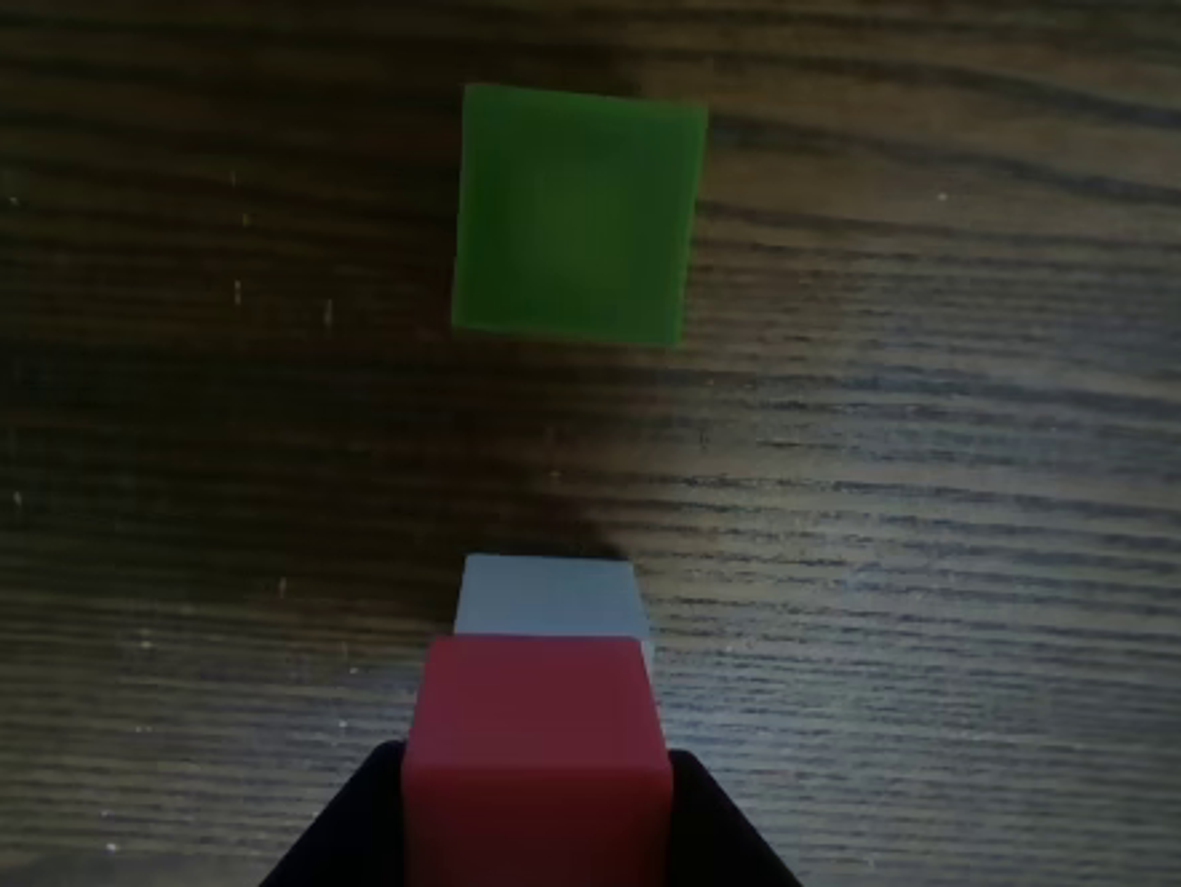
> depth of the green cube
Roughly is fine.
roughly 0.09 m
> Does a 0.012 m opening suffice to grasp the green cube across its width?
no
